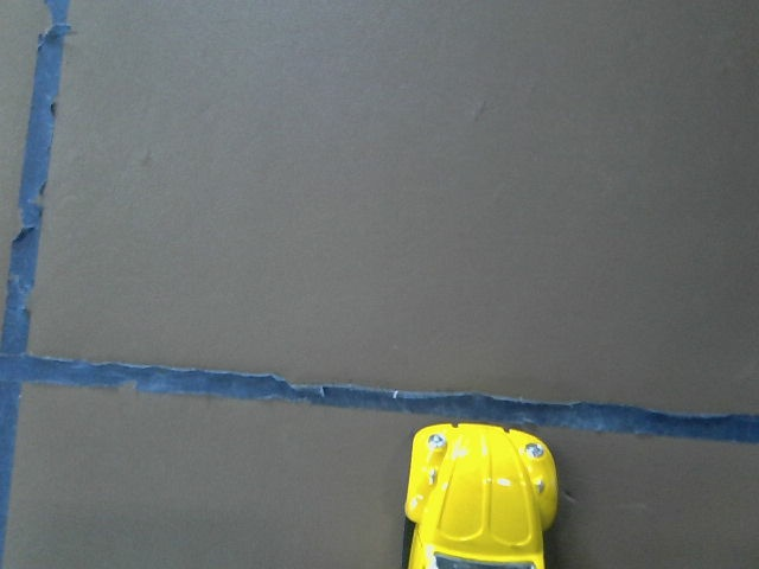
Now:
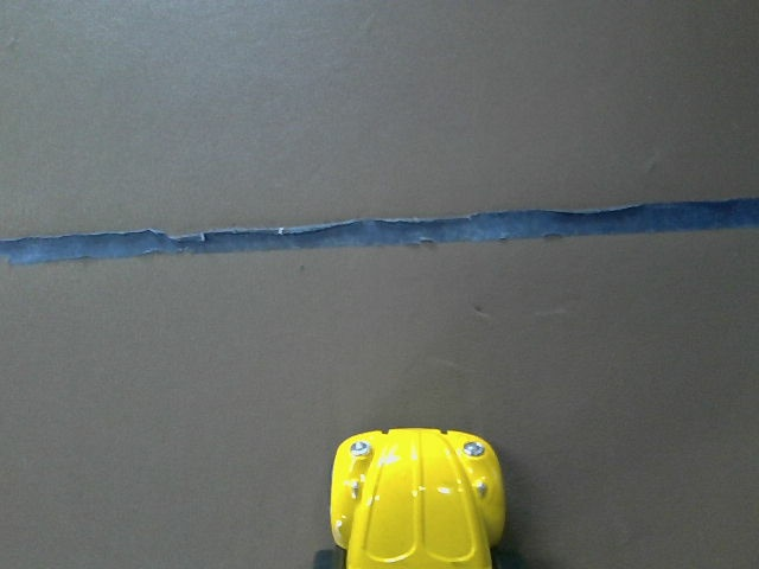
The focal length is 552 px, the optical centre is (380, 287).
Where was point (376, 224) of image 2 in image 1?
[484, 400]
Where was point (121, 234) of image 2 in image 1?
[244, 375]
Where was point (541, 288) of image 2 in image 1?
[627, 482]
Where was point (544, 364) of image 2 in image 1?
[620, 551]
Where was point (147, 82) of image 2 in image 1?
[278, 224]
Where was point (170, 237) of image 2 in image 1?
[290, 386]
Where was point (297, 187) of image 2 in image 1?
[413, 353]
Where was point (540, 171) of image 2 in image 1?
[641, 369]
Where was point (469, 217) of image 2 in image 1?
[570, 405]
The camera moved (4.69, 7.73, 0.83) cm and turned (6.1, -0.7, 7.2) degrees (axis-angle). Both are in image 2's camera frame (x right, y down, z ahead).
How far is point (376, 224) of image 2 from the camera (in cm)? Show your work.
Match in image 1: (484, 400)
Lens distortion: small
With the camera's turn undone = (484, 400) rotated by (-6.1, 0.7, -7.2) degrees = (511, 448)
Shift in y = 448 - 224 = 224 px
Pixels from centre = 448 - 287 = 161 px
Depth = (focal length · move down - pixels from centre · move ahead) / shift = (552 · 7.73 - 161 · 0.83) / 224 = (4266.96 - 133.63) / 224 = 4133.33 / 224 = 18.5 cm
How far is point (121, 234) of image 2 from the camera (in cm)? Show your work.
Match in image 1: (244, 375)
Lens distortion: small
With the camera's turn undone = (244, 375) rotated by (-6.1, 0.7, -7.2) degrees = (264, 453)
Shift in y = 453 - 234 = 219 px
Pixels from centre = 453 - 287 = 166 px
Depth = (focal length · move down - pixels from centre · move ahead) / shift = (552 · 7.73 - 166 · 0.83) / 219 = (4266.96 - 137.78) / 219 = 4129.18 / 219 = 18.9 cm
